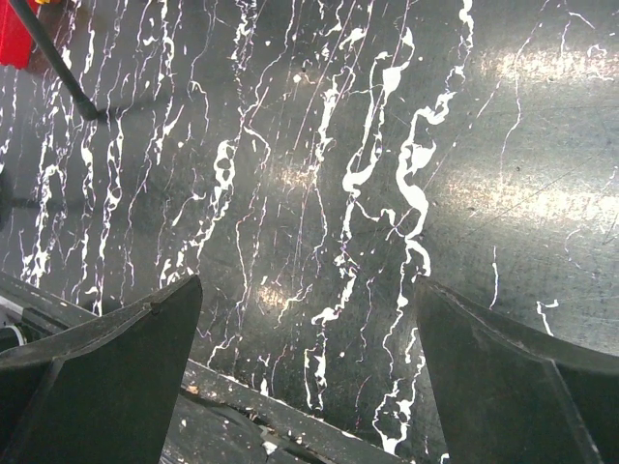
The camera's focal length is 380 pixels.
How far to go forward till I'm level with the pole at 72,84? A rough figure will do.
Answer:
About 30 cm
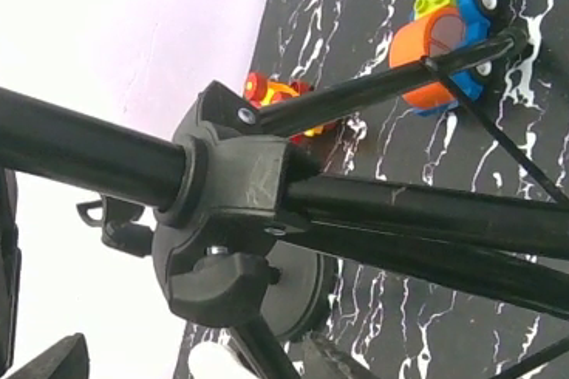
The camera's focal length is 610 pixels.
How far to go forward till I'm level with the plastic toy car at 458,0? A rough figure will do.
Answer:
About 33 cm
